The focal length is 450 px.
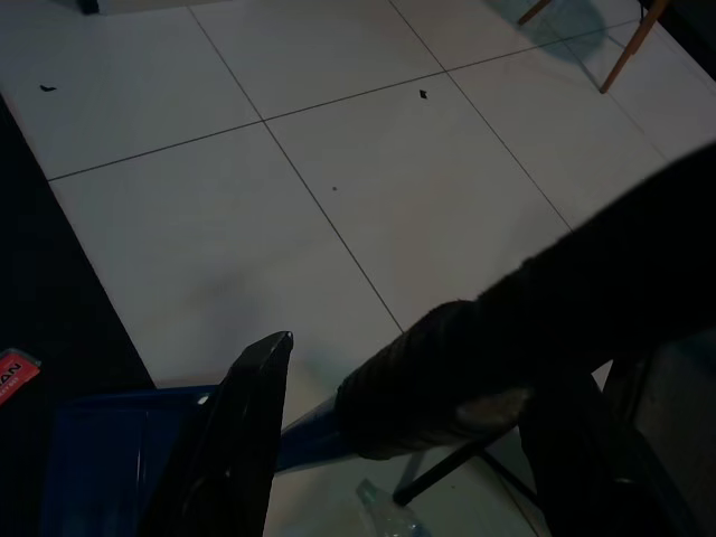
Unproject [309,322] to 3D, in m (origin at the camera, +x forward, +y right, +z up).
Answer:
(0.816, -0.082, -0.097)

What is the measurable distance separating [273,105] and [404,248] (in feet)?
1.391

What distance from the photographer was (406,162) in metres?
1.016

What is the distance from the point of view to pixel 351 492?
72.5 centimetres

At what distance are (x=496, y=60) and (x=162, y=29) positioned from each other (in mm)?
862

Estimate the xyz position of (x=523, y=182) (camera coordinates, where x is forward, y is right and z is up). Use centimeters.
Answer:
(108.5, 40.2, 20.6)

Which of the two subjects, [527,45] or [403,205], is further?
[527,45]

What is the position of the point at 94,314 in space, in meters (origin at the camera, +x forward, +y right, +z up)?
(0.728, -0.417, -0.073)

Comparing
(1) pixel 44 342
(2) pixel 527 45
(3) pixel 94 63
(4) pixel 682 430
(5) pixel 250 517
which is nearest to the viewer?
(5) pixel 250 517

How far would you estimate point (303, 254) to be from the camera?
33.97 inches

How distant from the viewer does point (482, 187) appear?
104.4 centimetres

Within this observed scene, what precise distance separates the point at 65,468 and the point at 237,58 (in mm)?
849

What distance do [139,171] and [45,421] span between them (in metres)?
0.445

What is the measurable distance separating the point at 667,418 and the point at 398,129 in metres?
0.780

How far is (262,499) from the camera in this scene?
0.259 ft

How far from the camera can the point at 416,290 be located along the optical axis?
89.2 centimetres

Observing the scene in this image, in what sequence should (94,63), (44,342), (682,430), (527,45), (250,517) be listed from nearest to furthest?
(250,517) < (682,430) < (44,342) < (94,63) < (527,45)

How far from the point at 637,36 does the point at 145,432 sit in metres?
1.519

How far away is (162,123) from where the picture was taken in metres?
0.897

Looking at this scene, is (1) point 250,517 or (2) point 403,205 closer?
(1) point 250,517

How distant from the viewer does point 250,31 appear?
1.057 metres

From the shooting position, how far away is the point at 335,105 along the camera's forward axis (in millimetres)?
1033
